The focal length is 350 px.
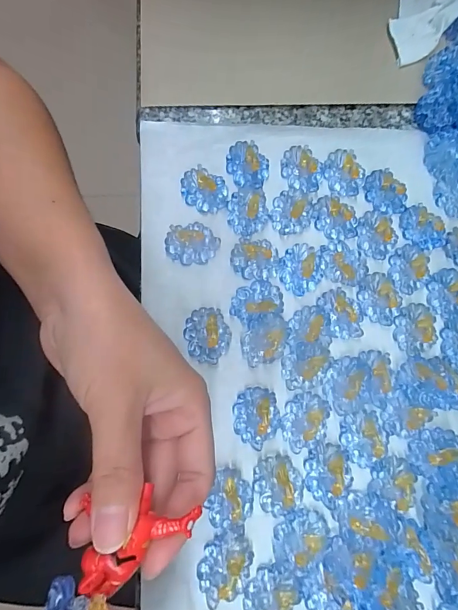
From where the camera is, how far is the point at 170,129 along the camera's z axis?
0.263 meters

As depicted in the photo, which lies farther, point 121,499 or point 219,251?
point 219,251

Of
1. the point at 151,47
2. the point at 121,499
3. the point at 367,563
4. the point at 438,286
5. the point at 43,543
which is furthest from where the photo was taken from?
the point at 151,47

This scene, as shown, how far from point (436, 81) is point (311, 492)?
31.8 centimetres

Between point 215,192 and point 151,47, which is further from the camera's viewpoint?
point 151,47

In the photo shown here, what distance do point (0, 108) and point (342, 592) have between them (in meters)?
0.355

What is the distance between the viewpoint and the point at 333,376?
24.1 cm

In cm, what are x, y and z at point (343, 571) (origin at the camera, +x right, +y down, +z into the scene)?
(7.0, 15.9, 21.5)

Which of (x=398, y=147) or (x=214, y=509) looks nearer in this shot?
(x=214, y=509)

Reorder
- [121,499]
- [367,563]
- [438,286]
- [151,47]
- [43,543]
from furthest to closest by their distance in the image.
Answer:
1. [151,47]
2. [43,543]
3. [438,286]
4. [367,563]
5. [121,499]

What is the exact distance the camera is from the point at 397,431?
235 millimetres

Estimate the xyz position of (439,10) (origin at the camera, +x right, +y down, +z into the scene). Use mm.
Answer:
(176, -246, 266)

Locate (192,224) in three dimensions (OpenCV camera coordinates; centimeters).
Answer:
(-2.6, -6.0, 25.5)

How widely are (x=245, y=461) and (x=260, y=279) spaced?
123 millimetres

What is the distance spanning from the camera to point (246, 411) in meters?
0.237

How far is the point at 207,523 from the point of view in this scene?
0.230 meters

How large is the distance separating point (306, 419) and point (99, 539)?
140mm

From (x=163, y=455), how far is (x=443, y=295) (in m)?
0.217

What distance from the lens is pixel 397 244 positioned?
9.93 inches

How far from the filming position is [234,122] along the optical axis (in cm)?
26.6

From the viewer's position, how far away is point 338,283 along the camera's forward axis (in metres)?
0.249

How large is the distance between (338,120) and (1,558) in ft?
1.383

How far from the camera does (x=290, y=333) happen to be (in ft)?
0.786
